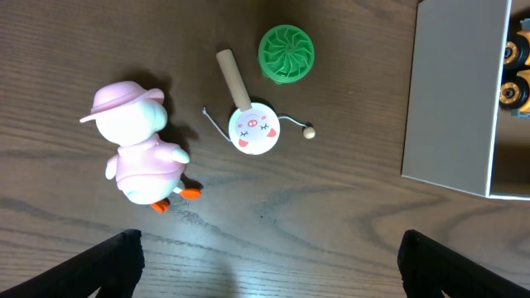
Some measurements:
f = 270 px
The green round toy at (286, 54) less wide than 3 centimetres? Nope.
How far does the green round toy at (286, 54) lie from the point of view of this shot? No need to be exact. Don't use digits. Twenty-four centimetres.
